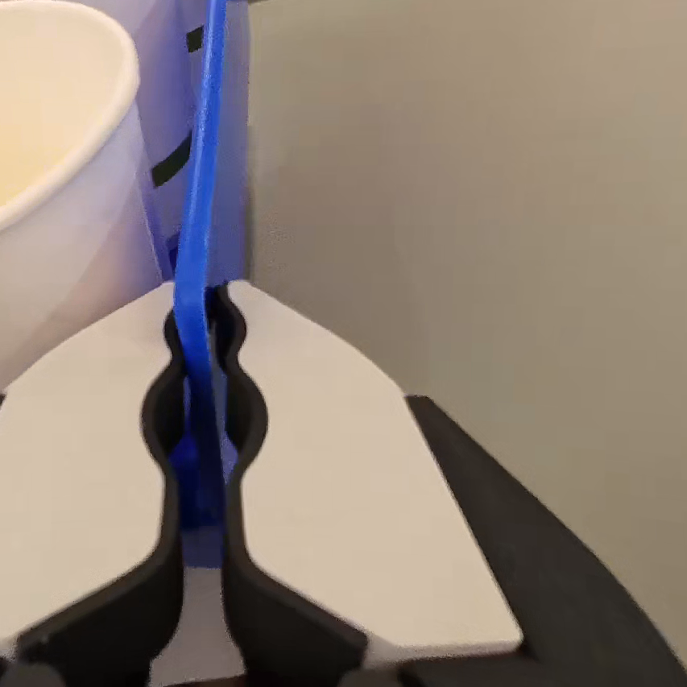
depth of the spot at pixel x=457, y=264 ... 27.8 centimeters
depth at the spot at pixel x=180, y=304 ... 10.6 centimeters
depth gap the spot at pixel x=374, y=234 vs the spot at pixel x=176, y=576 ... 21.6 centimeters
